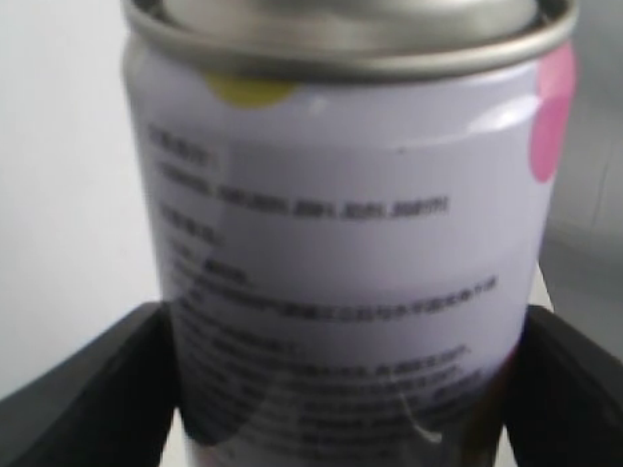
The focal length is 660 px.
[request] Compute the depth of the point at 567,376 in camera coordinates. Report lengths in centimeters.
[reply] ~9.8 cm
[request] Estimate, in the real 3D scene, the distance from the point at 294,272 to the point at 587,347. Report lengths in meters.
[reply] ~0.051 m
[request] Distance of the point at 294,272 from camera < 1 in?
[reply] no
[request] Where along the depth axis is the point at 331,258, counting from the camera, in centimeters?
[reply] ~8.1 cm
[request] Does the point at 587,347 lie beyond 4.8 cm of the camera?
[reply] yes
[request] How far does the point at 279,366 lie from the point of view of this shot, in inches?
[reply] ~3.6 in
